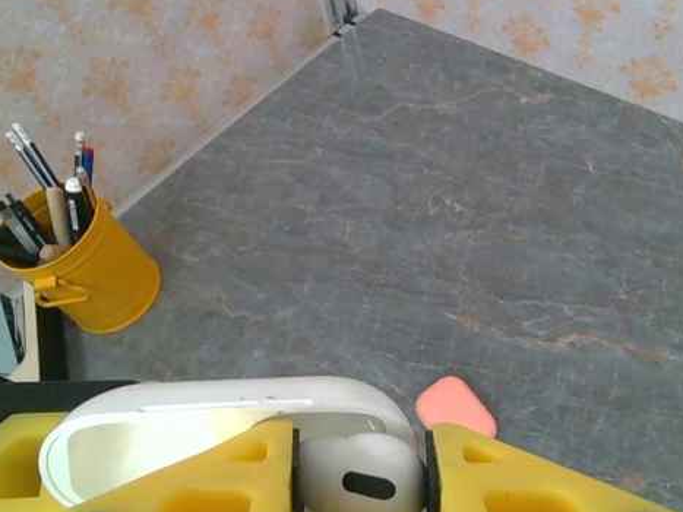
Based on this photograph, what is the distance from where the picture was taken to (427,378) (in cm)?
46.5

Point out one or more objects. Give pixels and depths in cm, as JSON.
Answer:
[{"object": "white earbud", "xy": [370, 477], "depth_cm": 8.7}]

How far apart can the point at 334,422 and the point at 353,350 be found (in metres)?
0.403

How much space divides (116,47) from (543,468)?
0.663m

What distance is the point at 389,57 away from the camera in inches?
27.67

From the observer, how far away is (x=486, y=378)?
17.89 inches

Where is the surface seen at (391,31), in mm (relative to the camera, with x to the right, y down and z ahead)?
(65, -293, 733)

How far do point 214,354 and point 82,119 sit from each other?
31.8 cm

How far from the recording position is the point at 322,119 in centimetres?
66.4

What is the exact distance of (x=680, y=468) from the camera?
0.390m

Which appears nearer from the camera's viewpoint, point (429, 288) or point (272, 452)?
point (272, 452)

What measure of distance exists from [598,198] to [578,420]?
216 mm

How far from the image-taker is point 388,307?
0.509 meters

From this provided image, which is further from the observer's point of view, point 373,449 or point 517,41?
point 517,41

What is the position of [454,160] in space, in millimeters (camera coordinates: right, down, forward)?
(117, -100, 588)

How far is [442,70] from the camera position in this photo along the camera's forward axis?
0.669 m

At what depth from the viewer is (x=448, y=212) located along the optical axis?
552 millimetres

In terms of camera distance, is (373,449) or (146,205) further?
(146,205)
